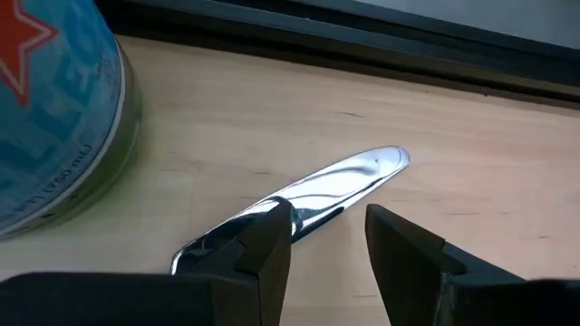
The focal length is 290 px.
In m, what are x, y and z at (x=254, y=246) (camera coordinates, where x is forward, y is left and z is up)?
(0.070, 0.009, -0.019)

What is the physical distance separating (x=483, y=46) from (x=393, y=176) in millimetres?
76

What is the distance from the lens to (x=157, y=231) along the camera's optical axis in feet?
0.342

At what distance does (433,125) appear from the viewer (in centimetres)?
13.7

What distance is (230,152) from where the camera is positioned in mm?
114

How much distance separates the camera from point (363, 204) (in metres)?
0.123

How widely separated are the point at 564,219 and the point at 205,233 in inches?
6.72

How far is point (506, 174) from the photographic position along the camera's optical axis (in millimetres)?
141

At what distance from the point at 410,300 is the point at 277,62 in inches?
3.98

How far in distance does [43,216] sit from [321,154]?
0.092 m

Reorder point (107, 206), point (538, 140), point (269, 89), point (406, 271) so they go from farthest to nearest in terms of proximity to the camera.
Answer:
point (538, 140) > point (269, 89) > point (107, 206) > point (406, 271)

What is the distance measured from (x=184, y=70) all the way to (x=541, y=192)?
0.177 metres

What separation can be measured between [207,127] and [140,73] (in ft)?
0.107

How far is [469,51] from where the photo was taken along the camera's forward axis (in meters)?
0.135

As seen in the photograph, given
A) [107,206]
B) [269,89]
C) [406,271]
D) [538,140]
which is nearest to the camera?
[406,271]

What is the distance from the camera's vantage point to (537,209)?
14.2 centimetres

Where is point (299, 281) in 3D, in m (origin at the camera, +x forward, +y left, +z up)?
(0.112, -0.003, -0.044)

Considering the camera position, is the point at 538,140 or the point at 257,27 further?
the point at 538,140

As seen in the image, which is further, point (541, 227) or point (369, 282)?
point (541, 227)

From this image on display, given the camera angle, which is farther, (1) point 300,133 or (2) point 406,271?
(1) point 300,133

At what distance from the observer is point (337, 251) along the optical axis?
0.384ft

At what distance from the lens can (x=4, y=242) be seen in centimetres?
9.4

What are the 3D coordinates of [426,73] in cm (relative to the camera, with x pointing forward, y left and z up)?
(14.0, -6.4, 4.4)
